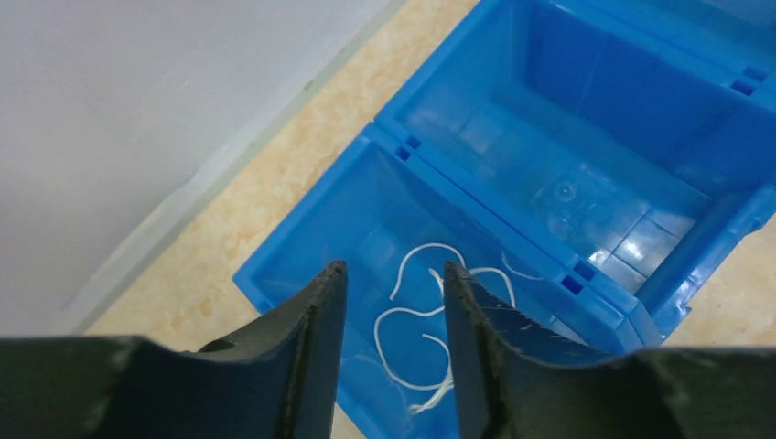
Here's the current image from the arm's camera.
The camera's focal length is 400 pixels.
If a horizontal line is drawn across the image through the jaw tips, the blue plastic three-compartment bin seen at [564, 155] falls above it.
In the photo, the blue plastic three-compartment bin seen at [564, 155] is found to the right of the gripper.
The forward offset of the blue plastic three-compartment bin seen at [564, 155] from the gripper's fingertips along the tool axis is 0.19 m.
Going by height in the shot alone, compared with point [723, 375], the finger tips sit higher.
